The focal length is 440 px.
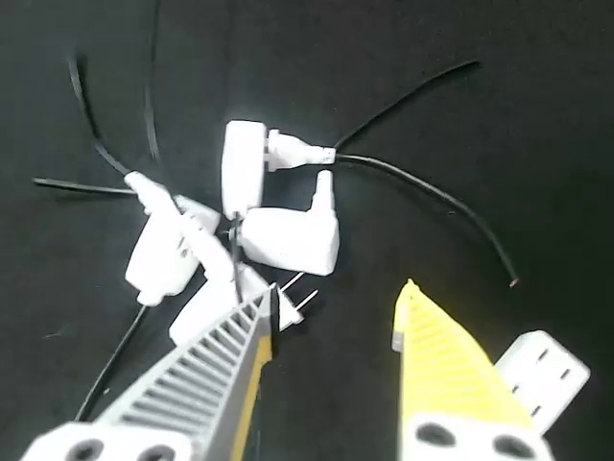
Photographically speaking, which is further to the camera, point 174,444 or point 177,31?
point 177,31

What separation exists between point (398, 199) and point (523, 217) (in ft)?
0.229

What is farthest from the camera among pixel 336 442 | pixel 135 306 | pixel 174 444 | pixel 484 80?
pixel 484 80

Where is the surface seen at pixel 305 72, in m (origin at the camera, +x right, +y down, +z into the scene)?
(0.006, -0.100, 0.286)

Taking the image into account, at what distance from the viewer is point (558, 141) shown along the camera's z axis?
0.260m

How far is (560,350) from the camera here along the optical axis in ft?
0.693

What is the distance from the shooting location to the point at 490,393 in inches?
3.41

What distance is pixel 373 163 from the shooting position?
0.857 feet

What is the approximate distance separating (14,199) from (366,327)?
0.227m

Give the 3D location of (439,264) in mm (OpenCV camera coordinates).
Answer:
(80, 22, 243)

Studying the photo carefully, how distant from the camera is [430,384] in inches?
3.59

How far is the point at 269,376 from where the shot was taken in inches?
9.11

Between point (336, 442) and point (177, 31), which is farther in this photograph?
point (177, 31)

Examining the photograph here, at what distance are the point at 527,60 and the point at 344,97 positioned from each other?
11.8cm

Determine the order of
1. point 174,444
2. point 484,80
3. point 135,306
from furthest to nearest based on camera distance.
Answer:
point 484,80
point 135,306
point 174,444

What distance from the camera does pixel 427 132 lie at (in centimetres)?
26.8

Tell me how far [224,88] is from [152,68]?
5.3 centimetres

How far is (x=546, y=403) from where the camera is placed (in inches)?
8.04

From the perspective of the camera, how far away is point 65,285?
0.253 m

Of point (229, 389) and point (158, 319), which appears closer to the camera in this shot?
point (229, 389)

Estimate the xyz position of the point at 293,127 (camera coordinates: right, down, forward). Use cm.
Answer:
(-0.2, -6.2, 27.4)

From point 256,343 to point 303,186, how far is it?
0.163m

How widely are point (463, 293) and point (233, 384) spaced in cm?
18.0
